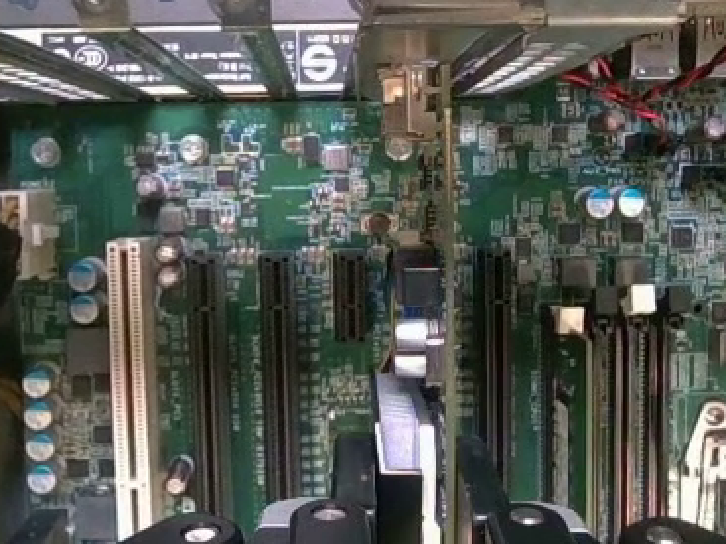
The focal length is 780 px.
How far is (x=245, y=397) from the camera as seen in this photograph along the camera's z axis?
0.227 metres

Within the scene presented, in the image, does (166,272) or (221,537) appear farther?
(166,272)

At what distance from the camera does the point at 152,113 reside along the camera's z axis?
0.711 feet

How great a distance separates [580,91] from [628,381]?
85mm

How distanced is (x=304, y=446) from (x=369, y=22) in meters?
0.148

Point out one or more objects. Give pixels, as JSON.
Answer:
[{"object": "gpu", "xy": [417, 412]}]

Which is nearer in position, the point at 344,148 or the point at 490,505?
the point at 490,505

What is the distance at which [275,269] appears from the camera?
0.216 metres

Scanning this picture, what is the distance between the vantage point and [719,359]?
0.232 metres

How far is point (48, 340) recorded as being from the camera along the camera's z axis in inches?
8.76

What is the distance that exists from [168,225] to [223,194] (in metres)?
0.018

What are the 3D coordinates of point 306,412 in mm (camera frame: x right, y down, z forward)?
(-16, 41, 229)

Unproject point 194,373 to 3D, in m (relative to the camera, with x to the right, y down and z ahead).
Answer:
(-0.048, 0.029, 0.224)

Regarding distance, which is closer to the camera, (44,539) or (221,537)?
(221,537)

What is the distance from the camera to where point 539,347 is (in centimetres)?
22.9

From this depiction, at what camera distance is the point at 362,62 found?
0.156 meters

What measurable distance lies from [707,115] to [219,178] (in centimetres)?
14.1

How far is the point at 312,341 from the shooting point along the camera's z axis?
0.227 m
